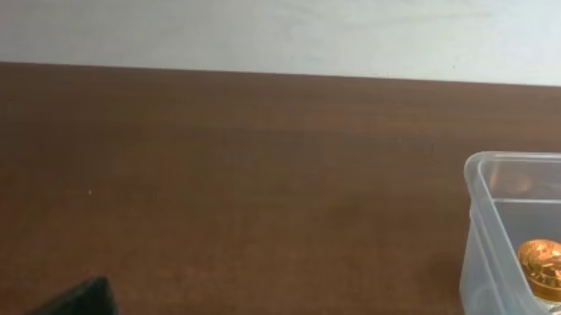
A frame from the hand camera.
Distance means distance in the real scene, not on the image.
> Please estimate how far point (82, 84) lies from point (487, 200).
51.8 cm
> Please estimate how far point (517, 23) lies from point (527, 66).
6.1 cm
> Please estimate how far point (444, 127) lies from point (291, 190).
19.7 cm
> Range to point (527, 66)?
56.5 cm
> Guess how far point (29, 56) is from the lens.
65.6 cm
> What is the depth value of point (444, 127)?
48.8 cm
